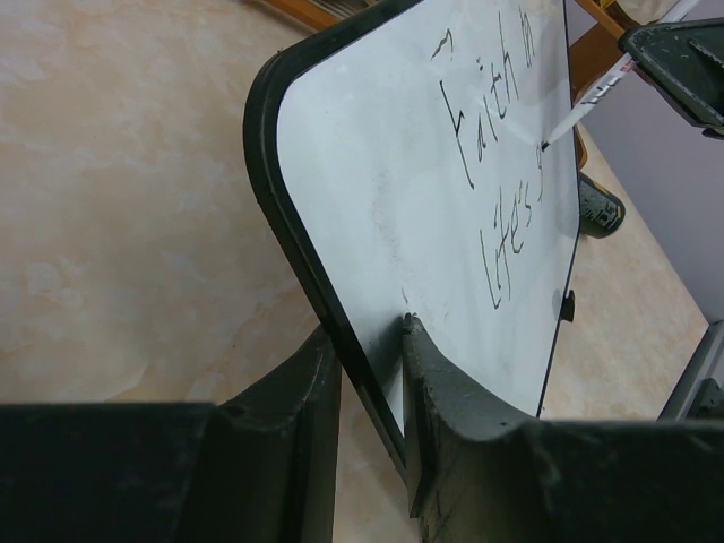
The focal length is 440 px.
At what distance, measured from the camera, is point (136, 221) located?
249mm

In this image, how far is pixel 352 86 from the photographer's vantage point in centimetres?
11.6

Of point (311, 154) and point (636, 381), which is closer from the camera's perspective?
point (311, 154)

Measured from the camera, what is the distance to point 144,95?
286 mm

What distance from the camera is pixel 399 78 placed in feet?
0.46

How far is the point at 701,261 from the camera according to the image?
28.88 inches

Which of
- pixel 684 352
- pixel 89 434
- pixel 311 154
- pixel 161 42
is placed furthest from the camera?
pixel 684 352

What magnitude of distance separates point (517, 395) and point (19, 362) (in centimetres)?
26.2

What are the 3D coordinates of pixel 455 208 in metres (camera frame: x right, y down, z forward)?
(0.036, -0.026, 0.180)

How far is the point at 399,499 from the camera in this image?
26.9 cm

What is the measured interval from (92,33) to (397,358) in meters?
0.30

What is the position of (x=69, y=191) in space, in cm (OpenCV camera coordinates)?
(-16.0, -4.3, 23.5)

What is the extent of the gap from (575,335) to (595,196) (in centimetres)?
16.9

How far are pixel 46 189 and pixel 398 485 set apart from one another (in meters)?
0.26

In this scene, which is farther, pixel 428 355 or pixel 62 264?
pixel 62 264

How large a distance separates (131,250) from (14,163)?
0.232ft

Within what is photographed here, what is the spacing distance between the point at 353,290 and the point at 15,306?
18.0 cm

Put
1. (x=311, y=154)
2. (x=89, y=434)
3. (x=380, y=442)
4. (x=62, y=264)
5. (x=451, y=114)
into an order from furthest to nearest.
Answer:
(x=380, y=442), (x=62, y=264), (x=451, y=114), (x=311, y=154), (x=89, y=434)

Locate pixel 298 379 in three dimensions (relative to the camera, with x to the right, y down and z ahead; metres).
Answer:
(-0.014, 0.021, 0.088)

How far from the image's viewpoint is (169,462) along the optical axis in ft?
0.10

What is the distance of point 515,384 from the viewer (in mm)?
267

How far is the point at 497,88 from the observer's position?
226 mm

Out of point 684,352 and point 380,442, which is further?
point 684,352
